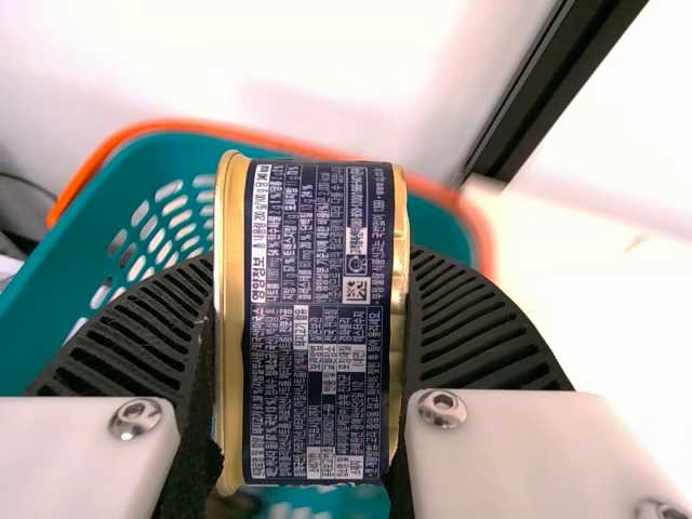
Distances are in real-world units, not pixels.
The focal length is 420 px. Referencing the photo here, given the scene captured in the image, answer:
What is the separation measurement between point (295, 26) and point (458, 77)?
0.14 m

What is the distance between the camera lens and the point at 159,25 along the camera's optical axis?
1.261 feet

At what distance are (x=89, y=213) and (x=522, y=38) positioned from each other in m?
0.33

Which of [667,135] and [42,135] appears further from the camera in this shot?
[42,135]

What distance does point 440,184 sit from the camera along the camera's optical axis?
0.46 m

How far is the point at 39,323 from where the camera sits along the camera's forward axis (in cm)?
24.8

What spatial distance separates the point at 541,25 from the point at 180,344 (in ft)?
1.10

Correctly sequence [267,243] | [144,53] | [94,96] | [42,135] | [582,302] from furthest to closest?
1. [42,135]
2. [94,96]
3. [144,53]
4. [582,302]
5. [267,243]

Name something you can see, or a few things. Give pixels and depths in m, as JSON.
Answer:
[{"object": "can", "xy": [316, 325], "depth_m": 0.105}]

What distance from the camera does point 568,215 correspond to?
0.39 metres

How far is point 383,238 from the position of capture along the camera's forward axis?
0.10m

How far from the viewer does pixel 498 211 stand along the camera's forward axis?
377 mm

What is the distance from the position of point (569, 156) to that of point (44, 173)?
0.73m

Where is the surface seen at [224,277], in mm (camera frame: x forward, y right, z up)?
(103, -30, -6)

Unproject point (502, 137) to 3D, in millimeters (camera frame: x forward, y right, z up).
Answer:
(352, 131, 97)

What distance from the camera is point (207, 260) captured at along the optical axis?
0.392 ft

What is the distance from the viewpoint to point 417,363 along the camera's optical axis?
0.09 meters

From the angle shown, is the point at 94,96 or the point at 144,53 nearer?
the point at 144,53
